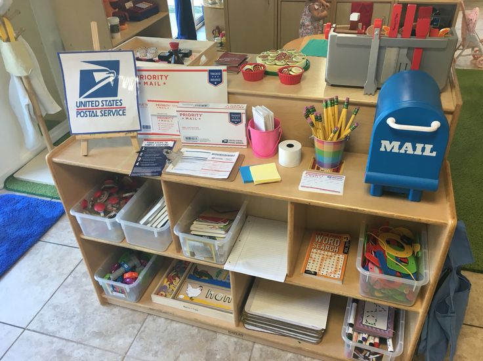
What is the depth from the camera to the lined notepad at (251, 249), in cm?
161.3
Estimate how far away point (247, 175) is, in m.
1.38
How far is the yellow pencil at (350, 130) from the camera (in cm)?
131.9
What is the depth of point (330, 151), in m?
1.36
